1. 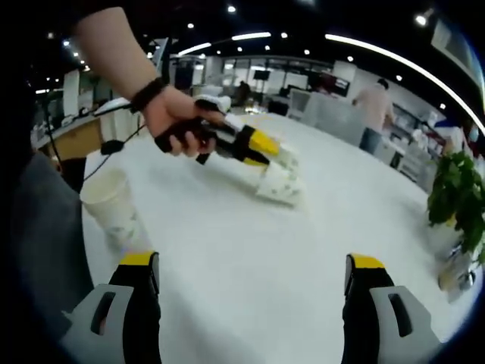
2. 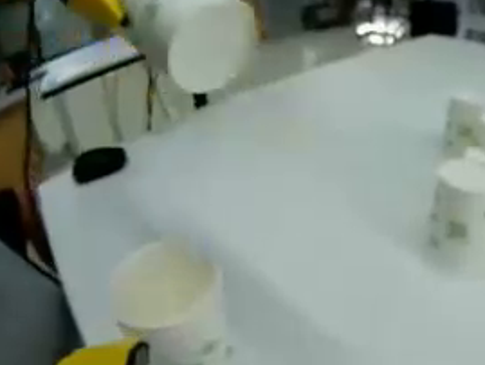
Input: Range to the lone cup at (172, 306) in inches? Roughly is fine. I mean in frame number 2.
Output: about 8 in
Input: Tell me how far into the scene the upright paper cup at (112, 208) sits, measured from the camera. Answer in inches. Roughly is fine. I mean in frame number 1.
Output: about 5 in
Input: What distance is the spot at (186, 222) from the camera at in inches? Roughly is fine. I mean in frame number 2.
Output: about 17 in
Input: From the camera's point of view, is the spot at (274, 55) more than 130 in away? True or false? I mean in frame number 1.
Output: true
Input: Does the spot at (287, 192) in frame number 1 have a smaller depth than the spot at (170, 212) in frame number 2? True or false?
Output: true
